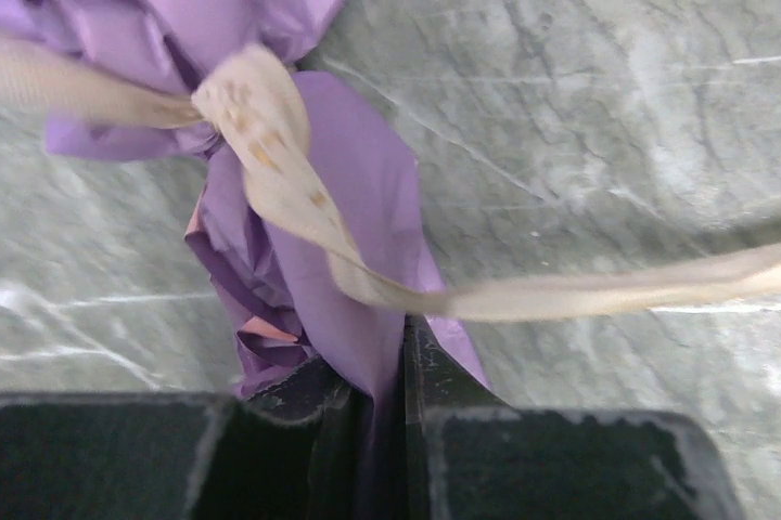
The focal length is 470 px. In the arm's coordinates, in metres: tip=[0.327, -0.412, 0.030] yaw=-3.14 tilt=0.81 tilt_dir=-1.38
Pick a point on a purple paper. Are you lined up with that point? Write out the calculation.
Purple paper: pixel (154, 40)
Spot straight below the gripper: (405, 307)
Error right in the picture ≈ -0.079 m
Error up in the picture ≈ 0.087 m
Picture right, in the arm's axes = (cos(yaw), sin(yaw)) = (cos(-3.14), sin(-3.14)) = (-1.000, -0.002)
Picture up, in the arm's axes = (-sin(yaw), cos(yaw)) = (0.002, -1.000)
Move = error right × picture right + error up × picture up = -0.079 × (-1.000, -0.002) + 0.087 × (0.002, -1.000) = (0.079, -0.087) m
Goal = tip + move = (0.327, -0.412) + (0.079, -0.087) = (0.406, -0.499) m
Length of the move = √(0.079² + (-0.087)²) = 0.118 m
Lined up (within 0.02 m)? 0.118 ≥ 0.02, so no
